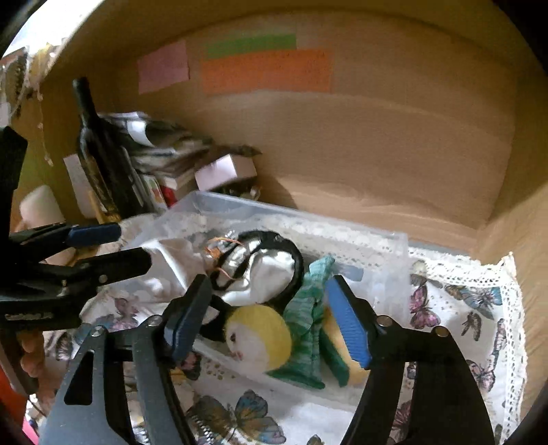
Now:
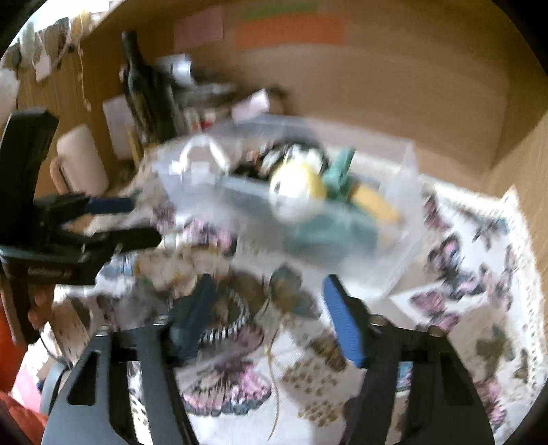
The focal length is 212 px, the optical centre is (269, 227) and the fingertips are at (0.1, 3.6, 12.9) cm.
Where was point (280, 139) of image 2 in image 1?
[249, 219]
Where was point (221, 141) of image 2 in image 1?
[183, 219]
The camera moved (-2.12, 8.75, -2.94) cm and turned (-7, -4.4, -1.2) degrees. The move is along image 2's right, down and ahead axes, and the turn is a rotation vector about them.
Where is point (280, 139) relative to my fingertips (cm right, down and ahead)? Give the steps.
Match in image 1: (249, 219)
Lens distortion: too large to triangulate
Estimated depth: about 28.7 cm
Right of the camera: about 1.6 cm
Down from the camera: about -12.7 cm
From the fingertips = (right, down, depth) - fingertips = (1.6, -12.7, 28.7) - (0.1, 3.6, 12.9) = (1.5, -16.3, 15.8) cm
Between the fingers? no
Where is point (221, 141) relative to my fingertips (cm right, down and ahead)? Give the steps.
Match in image 1: (183, 219)
Lens distortion: too large to triangulate
Estimated depth: about 28.3 cm
Right of the camera: about -6.9 cm
Down from the camera: about -12.4 cm
From the fingertips = (right, down, depth) - fingertips = (-6.9, -12.4, 28.3) - (0.1, 3.6, 12.9) = (-7.0, -16.0, 15.4) cm
Between the fingers? no
